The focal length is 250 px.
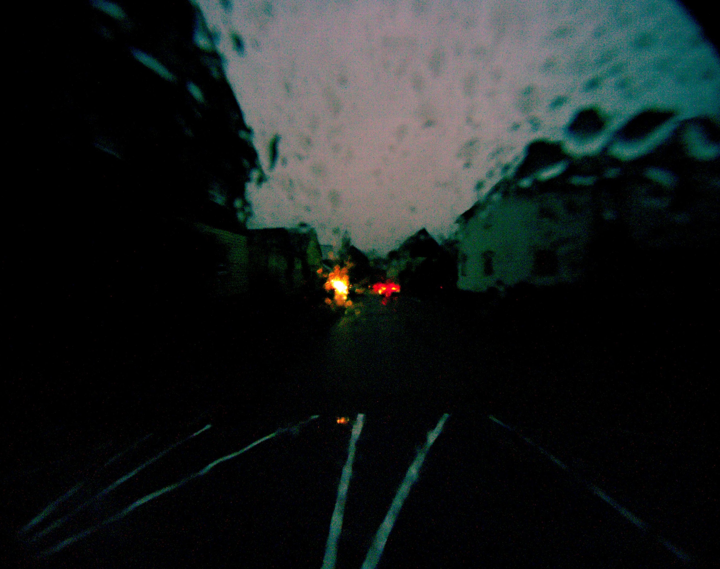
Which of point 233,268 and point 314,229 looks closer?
point 233,268

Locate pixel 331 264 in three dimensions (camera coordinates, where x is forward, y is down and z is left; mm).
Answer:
(47017, -4160, 5596)

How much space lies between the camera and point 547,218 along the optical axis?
38.0 ft

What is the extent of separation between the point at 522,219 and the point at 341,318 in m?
9.71

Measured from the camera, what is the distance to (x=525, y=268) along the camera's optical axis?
1173 cm

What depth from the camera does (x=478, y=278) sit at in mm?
14944

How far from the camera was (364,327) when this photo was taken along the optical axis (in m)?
10.1

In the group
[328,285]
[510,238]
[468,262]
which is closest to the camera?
[510,238]

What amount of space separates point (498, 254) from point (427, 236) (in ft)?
96.7

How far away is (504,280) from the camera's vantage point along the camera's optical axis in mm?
12107

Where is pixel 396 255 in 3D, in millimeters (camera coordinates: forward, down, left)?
(50025, -6257, -7000)

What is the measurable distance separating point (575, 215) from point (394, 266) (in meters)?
37.4

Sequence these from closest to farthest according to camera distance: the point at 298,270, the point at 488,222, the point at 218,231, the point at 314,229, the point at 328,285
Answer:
1. the point at 218,231
2. the point at 488,222
3. the point at 298,270
4. the point at 314,229
5. the point at 328,285

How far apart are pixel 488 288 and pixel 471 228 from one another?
4.49m

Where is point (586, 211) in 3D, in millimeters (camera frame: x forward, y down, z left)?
(10751, -3244, -9576)

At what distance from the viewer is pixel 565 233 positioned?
36.3ft

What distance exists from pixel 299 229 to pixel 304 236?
78.0 inches

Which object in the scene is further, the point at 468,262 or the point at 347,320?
the point at 468,262

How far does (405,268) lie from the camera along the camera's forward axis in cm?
4135

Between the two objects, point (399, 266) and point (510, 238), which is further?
point (399, 266)

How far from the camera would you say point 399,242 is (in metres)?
39.1

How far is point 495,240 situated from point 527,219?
1634 mm

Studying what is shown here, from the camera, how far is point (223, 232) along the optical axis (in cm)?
1020
